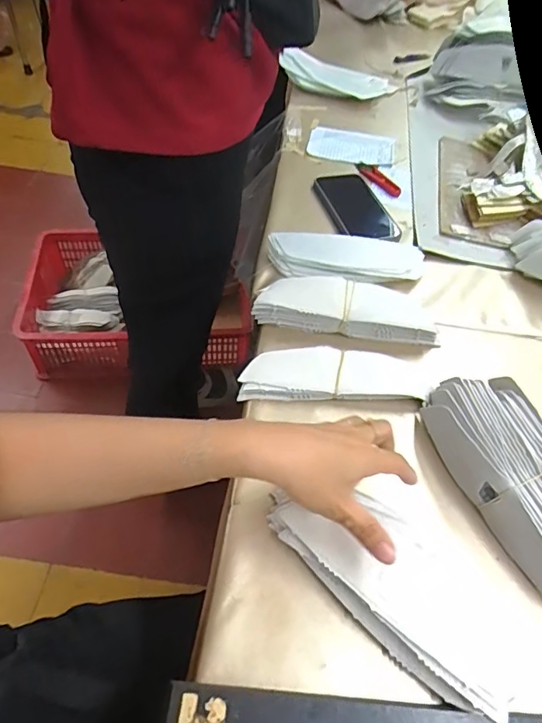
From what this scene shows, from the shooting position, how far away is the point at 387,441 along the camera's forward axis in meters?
0.402

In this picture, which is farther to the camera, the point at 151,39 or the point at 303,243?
the point at 303,243

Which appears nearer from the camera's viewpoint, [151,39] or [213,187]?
[151,39]

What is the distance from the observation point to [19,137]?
199.7 cm

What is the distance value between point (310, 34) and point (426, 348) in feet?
1.187

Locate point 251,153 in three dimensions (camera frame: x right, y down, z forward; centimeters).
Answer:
(-3.7, -40.8, 96.5)

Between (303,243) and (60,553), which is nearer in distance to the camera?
(303,243)

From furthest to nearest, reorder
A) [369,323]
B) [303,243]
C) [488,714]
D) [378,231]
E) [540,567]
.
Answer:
[378,231]
[303,243]
[369,323]
[540,567]
[488,714]

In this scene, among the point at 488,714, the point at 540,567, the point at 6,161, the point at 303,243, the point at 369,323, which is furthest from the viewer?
the point at 6,161

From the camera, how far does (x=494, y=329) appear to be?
599 millimetres

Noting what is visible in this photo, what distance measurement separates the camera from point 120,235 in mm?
594

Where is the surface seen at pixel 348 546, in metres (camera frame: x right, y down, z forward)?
(0.060, 0.143, 0.379)

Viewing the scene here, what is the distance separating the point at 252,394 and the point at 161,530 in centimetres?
75.1

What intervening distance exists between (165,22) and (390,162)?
1.546ft

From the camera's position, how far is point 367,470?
0.360m

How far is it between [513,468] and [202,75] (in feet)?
1.517

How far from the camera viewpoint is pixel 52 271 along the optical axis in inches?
58.49

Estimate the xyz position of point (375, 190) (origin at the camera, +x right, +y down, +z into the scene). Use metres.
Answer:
(0.159, -0.259, 0.746)

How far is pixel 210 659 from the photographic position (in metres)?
0.365

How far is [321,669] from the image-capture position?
0.367m

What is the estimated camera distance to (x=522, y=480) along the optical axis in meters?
0.413

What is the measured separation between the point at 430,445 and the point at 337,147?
0.561 meters

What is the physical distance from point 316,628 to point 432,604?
0.092 meters
